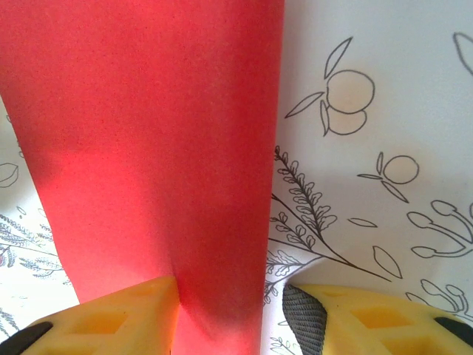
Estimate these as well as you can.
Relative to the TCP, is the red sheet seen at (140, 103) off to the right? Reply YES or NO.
NO
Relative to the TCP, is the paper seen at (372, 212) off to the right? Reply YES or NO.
YES
